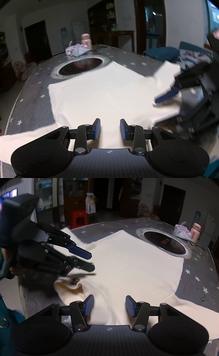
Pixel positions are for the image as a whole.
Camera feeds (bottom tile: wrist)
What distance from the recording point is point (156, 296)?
0.182 m

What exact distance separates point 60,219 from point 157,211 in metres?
3.773

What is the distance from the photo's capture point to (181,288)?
0.694 feet

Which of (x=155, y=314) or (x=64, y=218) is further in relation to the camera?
(x=64, y=218)

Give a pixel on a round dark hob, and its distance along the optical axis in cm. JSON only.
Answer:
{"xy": [164, 242], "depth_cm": 42.8}

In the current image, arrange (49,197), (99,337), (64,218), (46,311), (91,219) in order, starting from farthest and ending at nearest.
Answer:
(91,219) > (64,218) > (49,197) > (46,311) > (99,337)

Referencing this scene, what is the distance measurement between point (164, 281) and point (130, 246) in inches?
6.61

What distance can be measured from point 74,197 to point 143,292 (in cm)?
230.2

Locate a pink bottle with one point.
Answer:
(195, 232)

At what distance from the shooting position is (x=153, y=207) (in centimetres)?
328.4

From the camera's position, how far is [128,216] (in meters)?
3.468

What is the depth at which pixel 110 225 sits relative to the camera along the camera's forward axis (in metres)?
0.502

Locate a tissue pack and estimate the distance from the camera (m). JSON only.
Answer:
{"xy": [181, 232], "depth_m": 0.499}

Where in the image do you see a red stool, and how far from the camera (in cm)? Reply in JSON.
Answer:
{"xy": [79, 218], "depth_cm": 174.7}

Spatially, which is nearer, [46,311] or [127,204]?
[46,311]

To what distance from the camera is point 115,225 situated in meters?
0.508

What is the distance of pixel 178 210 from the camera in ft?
9.931

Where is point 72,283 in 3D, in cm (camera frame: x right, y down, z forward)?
(-6.7, 1.9, 17.8)

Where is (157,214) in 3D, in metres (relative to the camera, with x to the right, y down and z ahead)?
(2.011, -2.469, 3.425)

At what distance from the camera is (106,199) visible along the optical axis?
4.053m

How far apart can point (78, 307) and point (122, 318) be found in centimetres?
9.2
